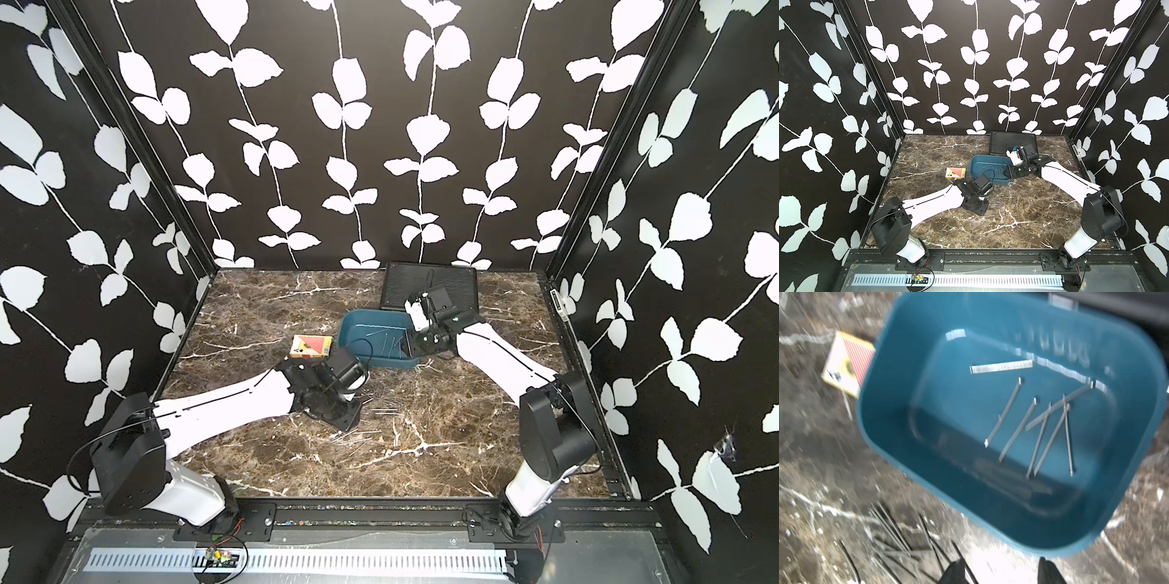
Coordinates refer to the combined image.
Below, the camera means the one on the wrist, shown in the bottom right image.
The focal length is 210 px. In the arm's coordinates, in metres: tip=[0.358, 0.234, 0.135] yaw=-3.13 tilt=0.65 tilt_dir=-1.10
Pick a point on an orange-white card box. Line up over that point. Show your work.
Orange-white card box: at (849, 363)
Spot straight below the gripper: (1030, 527)
Gap right in the picture ≈ -0.242 m
Gap up in the picture ≈ 0.175 m
Picture right, in the arm's axes = (cos(yaw), sin(yaw)) = (cos(-3.13), sin(-3.13)) = (-1.000, -0.012)
Picture up, in the arm's axes = (-sin(yaw), cos(yaw)) = (0.012, -1.000)
Move = gap right · picture right + gap up · picture up = -0.242 · (-1.000, -0.012) + 0.175 · (0.012, -1.000) = (0.244, -0.172) m
New position = tip + move = (0.358, 0.234) + (0.244, -0.172) = (0.602, 0.062) m
Length of the move = √(0.244² + (-0.172)²) = 0.299 m
Lined up before moving (within 0.02 m)? 0.299 ≥ 0.02, so no
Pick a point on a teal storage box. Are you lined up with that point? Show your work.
Teal storage box: at (897, 356)
Spot straight below the gripper: (1030, 527)
Gap right in the picture ≈ -0.142 m
Gap up in the picture ≈ 0.157 m
Picture right, in the arm's axes = (cos(yaw), sin(yaw)) = (cos(-3.13), sin(-3.13)) = (-1.000, -0.012)
Picture up, in the arm's axes = (-sin(yaw), cos(yaw)) = (0.012, -1.000)
Move = gap right · picture right + gap up · picture up = -0.142 · (-1.000, -0.012) + 0.157 · (0.012, -1.000) = (0.144, -0.155) m
New position = tip + move = (0.358, 0.234) + (0.144, -0.155) = (0.502, 0.079) m
Length of the move = √(0.144² + (-0.155)²) = 0.212 m
Lined up (within 0.02 m)? 0.212 ≥ 0.02, so no
